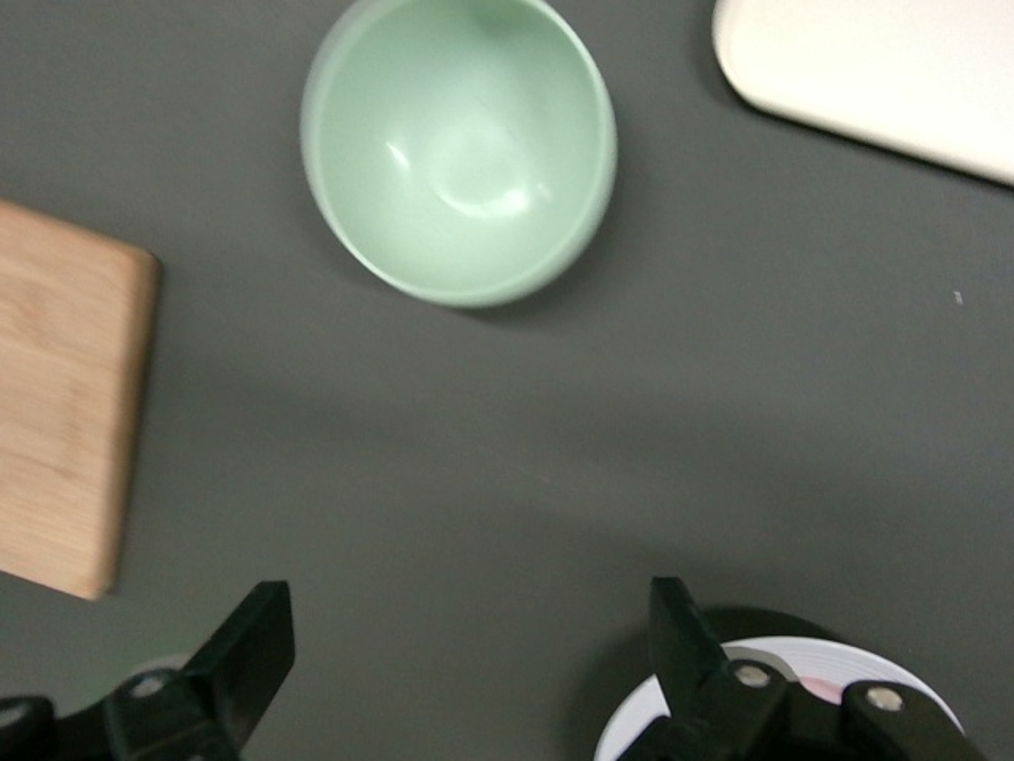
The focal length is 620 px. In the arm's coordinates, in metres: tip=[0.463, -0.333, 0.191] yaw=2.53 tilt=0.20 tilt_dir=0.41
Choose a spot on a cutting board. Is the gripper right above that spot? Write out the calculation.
Cutting board: at (75, 286)
Spot straight below the gripper: (529, 410)
Gap right in the picture ≈ -0.256 m
Gap up in the picture ≈ 0.074 m
Picture right, in the arm's axes = (cos(yaw), sin(yaw)) = (cos(2.53), sin(2.53)) = (-0.819, 0.574)
Picture up, in the arm's axes = (-sin(yaw), cos(yaw)) = (-0.574, -0.819)
Move = gap right × picture right + gap up × picture up = -0.256 × (-0.819, 0.574) + 0.074 × (-0.574, -0.819) = (0.167, -0.208) m
Goal = tip + move = (0.463, -0.333) + (0.167, -0.208) = (0.630, -0.541) m
Length of the move = √(0.167² + (-0.208)²) = 0.267 m
Lined up (within 0.02 m)? 0.267 ≥ 0.02, so no
